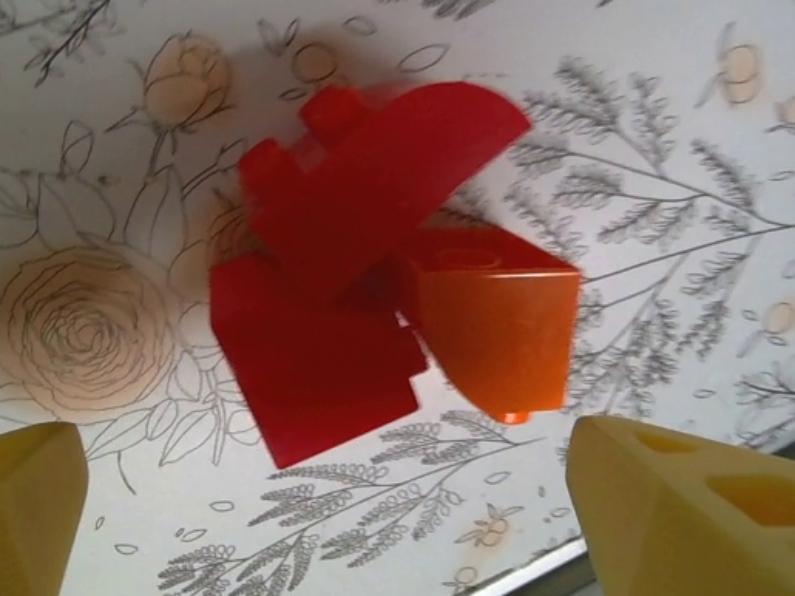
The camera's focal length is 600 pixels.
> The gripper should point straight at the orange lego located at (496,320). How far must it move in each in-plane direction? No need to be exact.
Depth aside, aligning with the orange lego located at (496,320) needs a move of 3 cm to the right and 1 cm up.
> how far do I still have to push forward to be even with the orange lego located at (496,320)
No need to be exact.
The remaining forward travel before the fingers are even with the orange lego located at (496,320) is 2 cm.
